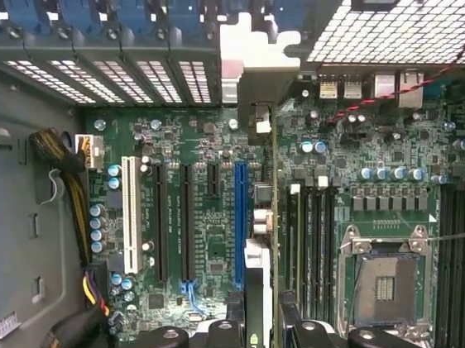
### What width must the gripper clear to close on the square processor socket?
around 5 centimetres

### what depth is the motherboard at (181, 189) at
around 24 centimetres

